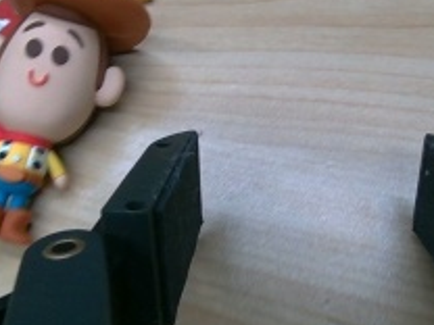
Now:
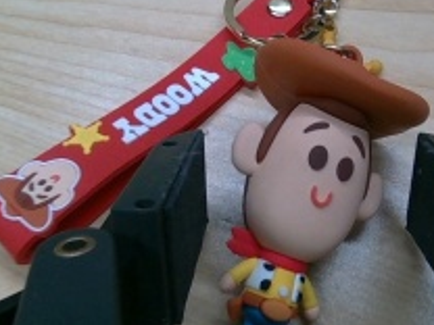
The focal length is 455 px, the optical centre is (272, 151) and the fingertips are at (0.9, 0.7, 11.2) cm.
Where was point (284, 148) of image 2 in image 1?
[11, 47]
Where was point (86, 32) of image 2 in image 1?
out of view
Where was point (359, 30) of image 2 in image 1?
out of view
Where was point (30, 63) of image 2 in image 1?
out of view
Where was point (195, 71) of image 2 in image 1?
out of view
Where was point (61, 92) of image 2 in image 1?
out of view
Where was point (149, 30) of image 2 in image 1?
out of view
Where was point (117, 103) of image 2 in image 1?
out of view
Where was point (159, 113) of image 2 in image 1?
out of view
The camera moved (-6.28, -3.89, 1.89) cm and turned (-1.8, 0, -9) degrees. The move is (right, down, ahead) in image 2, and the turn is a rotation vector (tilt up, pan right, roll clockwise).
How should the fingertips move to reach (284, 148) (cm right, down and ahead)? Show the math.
Same point in image 1: (11, 47)
Lens distortion: small
Corrected for the turn = (11, 47) rotated by (1.8, 0, 9) degrees = (29, -8)
Disparity in x = 29 − 284 = -255 px
Pixels from centre = 29 − 272 = -243 px
Depth = (focal length × move right − pixels from centre × move ahead) / disparity = (455 × (-6.28) − (-243) × 1.89) / (-255) = (-2857.4 − (-459.27)) / (-255) = -2398.13 / (-255) = 9.4 cm
Right of the camera = (x − centre x) × depth / focal length = (284 − 272) × 9.4 / 455 = 0.2 cm
Down from the camera = (y − centre y) × depth / focal length = (148 − 151) × 9.4 / 455 = -0.1 cm
Offset = (right, down, depth) − fingertips = (0.2, -0.1, 9.4) − (0.9, 0.7, 11.2) = (-0.7, -0.8, -1.8) cm
Would the fingertips close on that exact spot? maybe
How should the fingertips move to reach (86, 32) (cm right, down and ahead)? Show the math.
Same point in image 1: out of view, so can't triangulate
Estimated depth ≈ 13.8 cm
Right of the camera = (x − centre x) × depth / focal length = (86 − 272) × 13.8 / 455 = -5.6 cm
Down from the camera = (y − centre y) × depth / focal length = (32 − 151) × 13.8 / 455 = -3.6 cm
Offset = (right, down, depth) − fingertips = (-5.6, -3.6, 13.8) − (0.9, 0.7, 11.2) = (-6.5, -4.3, 2.6) cm
Would the fingertips close on that exact spot? no
